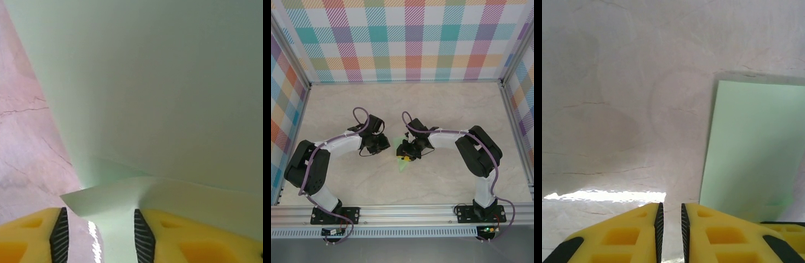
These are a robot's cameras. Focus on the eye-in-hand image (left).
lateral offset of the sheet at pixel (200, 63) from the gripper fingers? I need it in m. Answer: right 0.018 meters
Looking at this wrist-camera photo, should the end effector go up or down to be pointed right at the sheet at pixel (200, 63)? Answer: up
